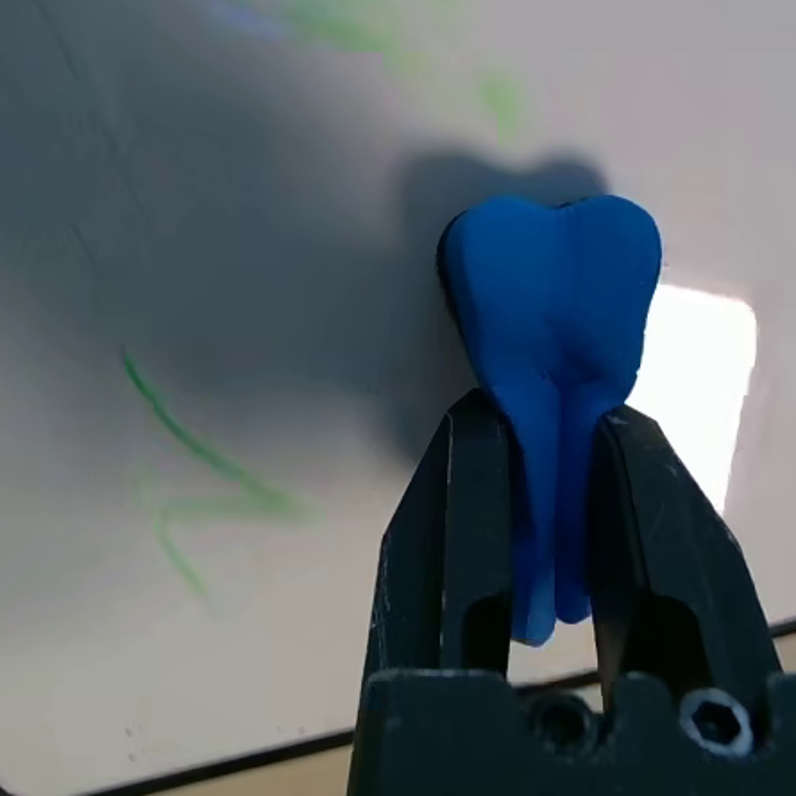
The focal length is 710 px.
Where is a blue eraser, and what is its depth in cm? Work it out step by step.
Location: (551, 296)
Endpoints: (549, 207), (556, 622)
Span in the image = √((556 - 549)² + (622 - 207)²) = 415 px
Real span ≈ 6.8 cm
Distance = focal length · real span / span in the image = 710 · 6.8 / 415 = 11.6 cm
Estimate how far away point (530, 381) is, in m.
0.11
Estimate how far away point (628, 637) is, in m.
0.08
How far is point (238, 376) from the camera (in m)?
0.13
